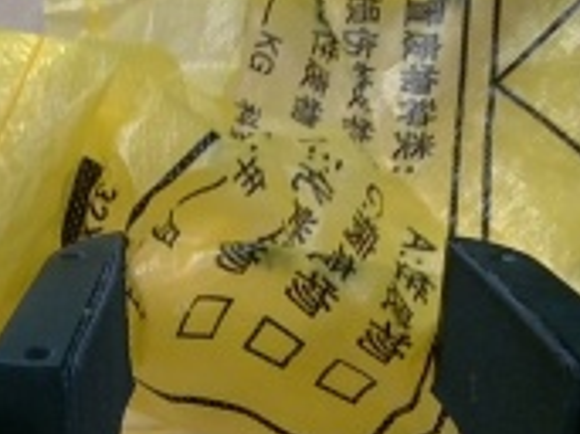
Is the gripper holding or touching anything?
The yellow plastic lies between the open jaws, but it isn't clear whether they are touching it.
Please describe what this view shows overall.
A crumpled yellow plastic bag printed with black Chinese characters, lines and checkbox outlines fills most of the view. Two dark gripper jaws reach in from the lower left and lower right, with part of the bag between them.
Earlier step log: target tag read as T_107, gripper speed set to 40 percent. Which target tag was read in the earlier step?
The target tag was T_107.
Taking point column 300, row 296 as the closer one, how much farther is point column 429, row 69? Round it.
1 inch
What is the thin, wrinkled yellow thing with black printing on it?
It looks like a yellow plastic bag.
